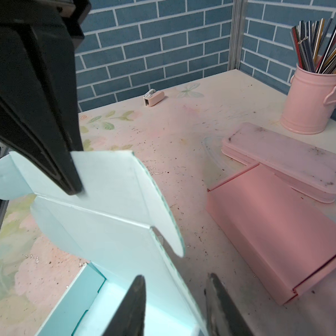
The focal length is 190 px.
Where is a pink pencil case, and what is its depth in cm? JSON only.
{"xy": [285, 163], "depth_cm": 32.0}
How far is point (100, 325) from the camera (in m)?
0.217
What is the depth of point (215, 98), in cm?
56.5
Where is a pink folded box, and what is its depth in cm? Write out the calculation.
Location: (277, 232)
Opposite edges: (240, 254), (306, 203)
Apparent size = sqrt((306 - 240)**2 + (254 - 203)**2) = 83 px
True size ~ 10.8 cm
Depth = focal length * true size / apparent size = 190 * 10.8 / 83 = 24.7 cm
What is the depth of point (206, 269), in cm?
25.1
